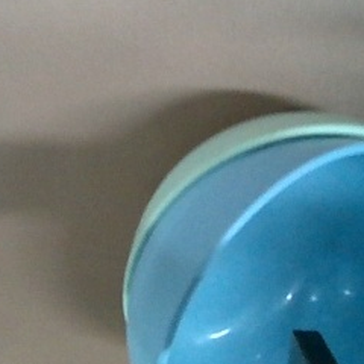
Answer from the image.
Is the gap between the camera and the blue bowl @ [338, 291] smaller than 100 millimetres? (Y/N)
N.

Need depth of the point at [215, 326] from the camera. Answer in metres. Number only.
0.264

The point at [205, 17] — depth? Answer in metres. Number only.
0.224

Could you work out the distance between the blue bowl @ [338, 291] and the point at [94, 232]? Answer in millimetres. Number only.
110

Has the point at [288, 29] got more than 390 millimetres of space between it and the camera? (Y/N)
N.

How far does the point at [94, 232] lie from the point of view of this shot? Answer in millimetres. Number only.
265

